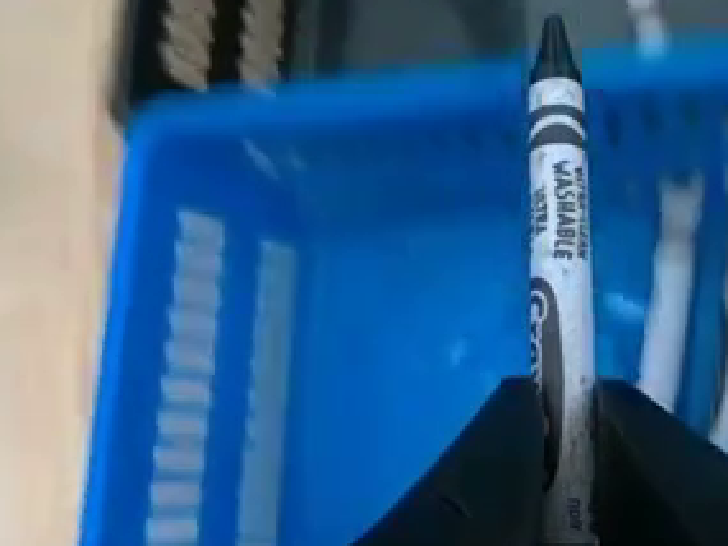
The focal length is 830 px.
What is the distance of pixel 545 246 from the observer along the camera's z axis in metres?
0.104

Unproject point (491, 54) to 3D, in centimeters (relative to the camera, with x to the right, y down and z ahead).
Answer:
(3.3, -5.5, 20.7)

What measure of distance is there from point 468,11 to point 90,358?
13.8 cm

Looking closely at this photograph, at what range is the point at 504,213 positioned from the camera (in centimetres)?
19.3

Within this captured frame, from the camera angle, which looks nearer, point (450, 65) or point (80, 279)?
point (450, 65)

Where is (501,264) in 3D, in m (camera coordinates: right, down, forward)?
(0.033, -0.002, 0.194)

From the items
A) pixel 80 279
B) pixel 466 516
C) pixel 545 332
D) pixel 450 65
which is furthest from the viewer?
pixel 80 279

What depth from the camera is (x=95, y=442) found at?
6.61 inches

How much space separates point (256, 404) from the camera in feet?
0.662

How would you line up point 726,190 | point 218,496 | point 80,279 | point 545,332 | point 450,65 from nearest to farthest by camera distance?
1. point 545,332
2. point 726,190
3. point 218,496
4. point 450,65
5. point 80,279

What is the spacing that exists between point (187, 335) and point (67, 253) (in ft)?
0.275

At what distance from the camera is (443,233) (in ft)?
0.662

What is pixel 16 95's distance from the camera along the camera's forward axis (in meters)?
0.276

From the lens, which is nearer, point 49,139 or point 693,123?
point 693,123

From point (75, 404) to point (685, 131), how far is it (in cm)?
17.6

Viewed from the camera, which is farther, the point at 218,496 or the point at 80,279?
the point at 80,279

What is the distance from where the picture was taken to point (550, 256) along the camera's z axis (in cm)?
10.3

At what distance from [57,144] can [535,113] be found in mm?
189

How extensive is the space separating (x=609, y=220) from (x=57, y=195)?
164 millimetres

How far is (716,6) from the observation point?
0.185 meters

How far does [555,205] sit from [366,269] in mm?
106

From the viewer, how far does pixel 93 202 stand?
25.3cm

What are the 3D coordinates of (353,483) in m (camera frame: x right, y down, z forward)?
(-0.002, 0.050, 0.198)
